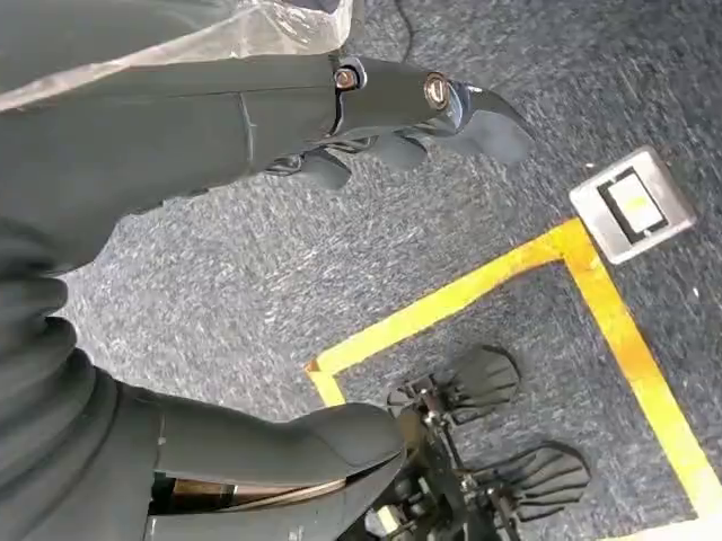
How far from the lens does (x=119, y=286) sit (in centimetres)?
115.3

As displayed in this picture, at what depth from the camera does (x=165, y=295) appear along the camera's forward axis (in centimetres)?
107.8

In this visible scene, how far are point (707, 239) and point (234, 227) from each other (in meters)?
0.775

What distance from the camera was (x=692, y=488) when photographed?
60.8 centimetres

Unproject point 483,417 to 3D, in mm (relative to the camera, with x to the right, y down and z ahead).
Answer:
(190, 229, 735)

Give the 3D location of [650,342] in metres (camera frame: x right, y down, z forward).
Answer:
(0.384, 0.095, 0.610)

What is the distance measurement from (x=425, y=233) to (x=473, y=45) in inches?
10.97

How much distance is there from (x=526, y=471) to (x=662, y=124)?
519mm

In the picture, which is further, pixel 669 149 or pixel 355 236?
pixel 355 236

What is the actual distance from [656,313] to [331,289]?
0.506 meters

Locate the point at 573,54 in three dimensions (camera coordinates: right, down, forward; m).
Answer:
(0.278, -0.283, 0.610)

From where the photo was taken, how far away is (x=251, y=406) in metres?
0.993

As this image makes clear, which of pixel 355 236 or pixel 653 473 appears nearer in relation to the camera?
pixel 653 473

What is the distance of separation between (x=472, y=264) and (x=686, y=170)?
303 millimetres

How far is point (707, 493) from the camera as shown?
1.967ft

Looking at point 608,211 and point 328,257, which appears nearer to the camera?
point 608,211

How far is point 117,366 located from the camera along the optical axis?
1.198 meters

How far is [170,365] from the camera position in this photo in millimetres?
1101

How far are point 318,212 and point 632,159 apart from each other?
1.612 ft

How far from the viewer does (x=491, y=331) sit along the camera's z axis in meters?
0.717

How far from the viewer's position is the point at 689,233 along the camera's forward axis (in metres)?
0.572
